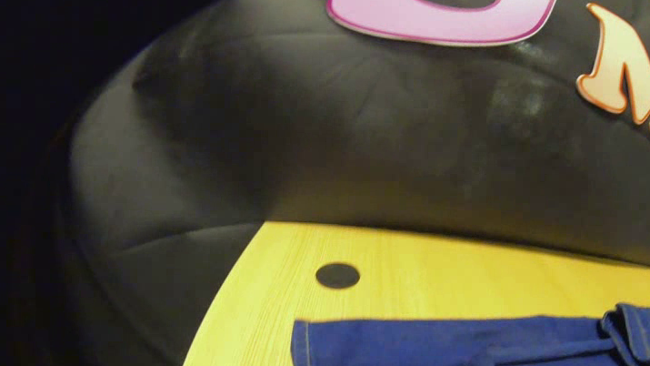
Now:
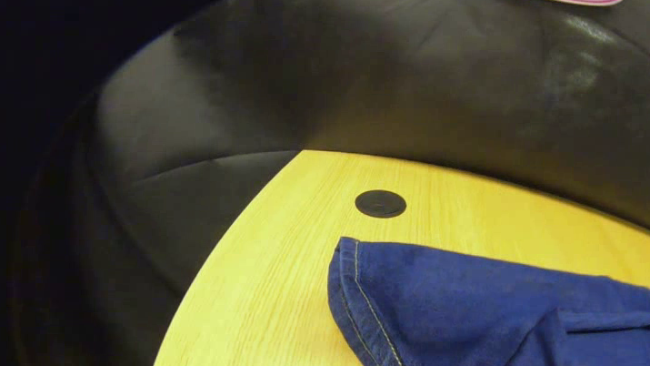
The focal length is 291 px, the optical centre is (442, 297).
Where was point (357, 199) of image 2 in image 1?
[317, 273]
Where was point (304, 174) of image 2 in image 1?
[268, 249]
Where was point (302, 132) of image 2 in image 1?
[262, 204]
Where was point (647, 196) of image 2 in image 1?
[586, 227]
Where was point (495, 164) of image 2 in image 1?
[436, 222]
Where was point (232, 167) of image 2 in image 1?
[202, 240]
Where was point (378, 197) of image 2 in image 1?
[335, 269]
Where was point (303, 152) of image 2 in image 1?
[265, 225]
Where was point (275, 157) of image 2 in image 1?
[240, 229]
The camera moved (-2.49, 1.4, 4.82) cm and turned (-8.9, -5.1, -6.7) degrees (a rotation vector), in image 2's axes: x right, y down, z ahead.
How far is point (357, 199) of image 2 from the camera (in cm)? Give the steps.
In image 1: (317, 273)
Lens distortion: too large to triangulate
Depth ≈ 29.2 cm
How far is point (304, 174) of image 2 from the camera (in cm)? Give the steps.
In image 1: (268, 249)
Lens distortion: too large to triangulate
Depth ≈ 30.1 cm
